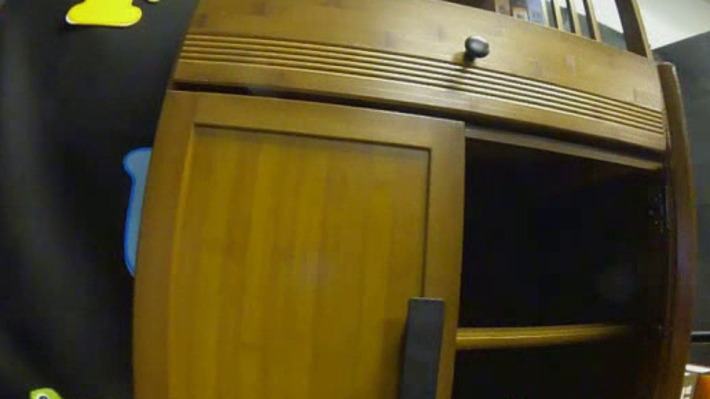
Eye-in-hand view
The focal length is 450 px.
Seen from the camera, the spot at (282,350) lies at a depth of 0.359 metres.
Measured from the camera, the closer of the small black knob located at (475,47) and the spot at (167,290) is the spot at (167,290).
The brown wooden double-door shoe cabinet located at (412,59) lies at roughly 0.417 metres from the camera.
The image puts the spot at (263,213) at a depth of 0.375 metres.
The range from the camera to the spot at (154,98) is 0.804 metres.
